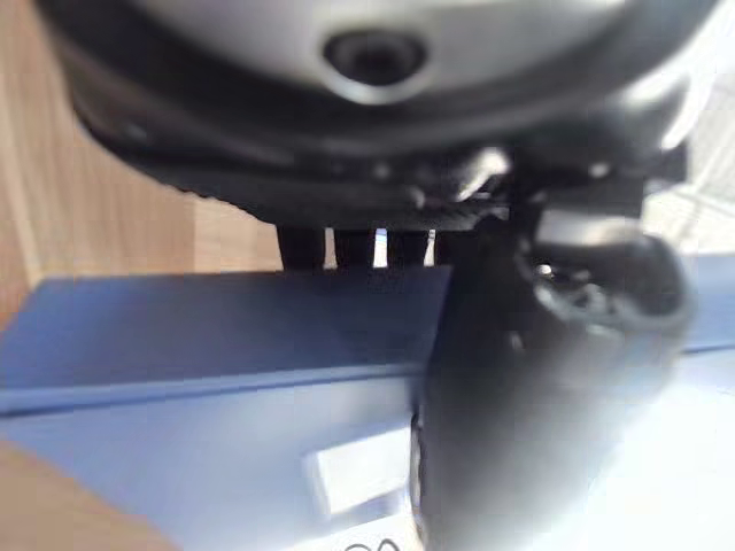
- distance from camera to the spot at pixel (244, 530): 12.6 cm
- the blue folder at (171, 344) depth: 8.7 cm
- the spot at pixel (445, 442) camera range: 6.4 cm
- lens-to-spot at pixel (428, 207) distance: 6.1 cm
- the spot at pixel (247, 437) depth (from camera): 9.4 cm
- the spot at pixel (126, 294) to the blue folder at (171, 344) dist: 2.4 cm
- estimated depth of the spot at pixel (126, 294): 9.5 cm
